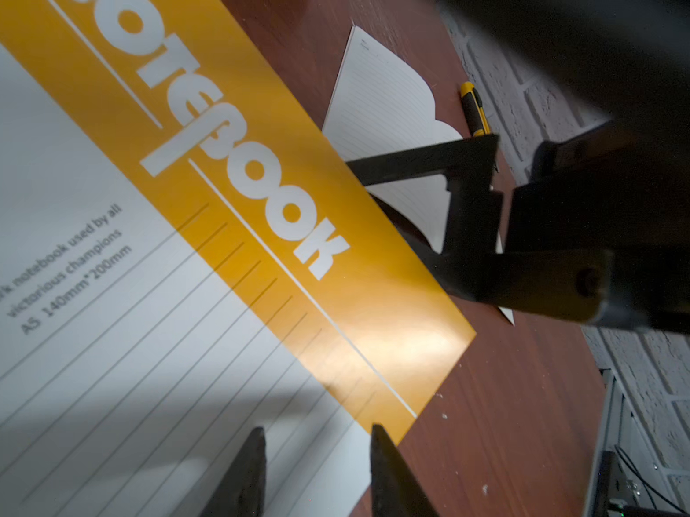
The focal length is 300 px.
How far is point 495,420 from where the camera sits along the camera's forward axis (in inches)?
9.57

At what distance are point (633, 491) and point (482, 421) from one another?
0.280 metres

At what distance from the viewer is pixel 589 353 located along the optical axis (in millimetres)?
489

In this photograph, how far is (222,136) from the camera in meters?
0.107

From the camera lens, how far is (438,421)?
0.196 metres

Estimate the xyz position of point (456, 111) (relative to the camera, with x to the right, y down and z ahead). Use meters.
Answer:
(0.157, -0.197, 0.448)

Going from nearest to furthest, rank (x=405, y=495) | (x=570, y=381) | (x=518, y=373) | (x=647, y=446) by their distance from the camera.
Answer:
(x=405, y=495) < (x=518, y=373) < (x=570, y=381) < (x=647, y=446)

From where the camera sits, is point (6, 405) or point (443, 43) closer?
point (6, 405)

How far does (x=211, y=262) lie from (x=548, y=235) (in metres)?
0.119

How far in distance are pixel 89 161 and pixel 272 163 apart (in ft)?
0.193

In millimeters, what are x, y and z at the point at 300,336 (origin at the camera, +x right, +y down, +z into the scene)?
(-18, 28, 113)

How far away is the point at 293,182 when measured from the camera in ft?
0.382

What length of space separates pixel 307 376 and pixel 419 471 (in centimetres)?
10.8

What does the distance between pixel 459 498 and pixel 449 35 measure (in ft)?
2.220

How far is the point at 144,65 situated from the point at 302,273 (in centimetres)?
8.7

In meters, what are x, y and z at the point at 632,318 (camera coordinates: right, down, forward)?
(0.076, 0.015, 0.085)

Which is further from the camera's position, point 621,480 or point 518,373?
point 621,480

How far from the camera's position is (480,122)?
454mm

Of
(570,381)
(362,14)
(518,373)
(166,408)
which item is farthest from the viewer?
(570,381)

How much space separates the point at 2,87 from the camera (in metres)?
0.080

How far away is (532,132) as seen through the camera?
0.574 metres

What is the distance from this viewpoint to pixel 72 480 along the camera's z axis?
73 millimetres

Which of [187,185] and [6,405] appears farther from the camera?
[187,185]
